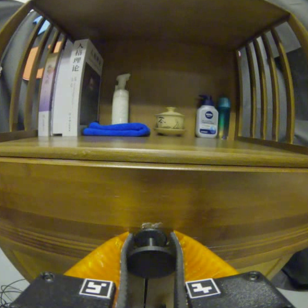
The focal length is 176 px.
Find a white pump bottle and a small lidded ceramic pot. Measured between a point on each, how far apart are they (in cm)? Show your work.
White pump bottle: at (120, 100), depth ≈ 42.8 cm
Small lidded ceramic pot: at (170, 120), depth ≈ 41.5 cm
Gap across the image ≈ 14.7 cm
Depth gap = 42.8 − 41.5 = 1.3 cm
Distance = √(gap across the image² + depth gap²) = √(14.7² + 1.3²) = 14.8 cm
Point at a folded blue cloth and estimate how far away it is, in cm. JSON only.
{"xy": [117, 129], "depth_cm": 35.2}
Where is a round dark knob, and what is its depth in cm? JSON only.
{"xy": [150, 254], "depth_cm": 10.0}
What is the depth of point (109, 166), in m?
0.139
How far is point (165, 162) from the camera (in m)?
0.155
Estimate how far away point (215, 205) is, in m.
0.150
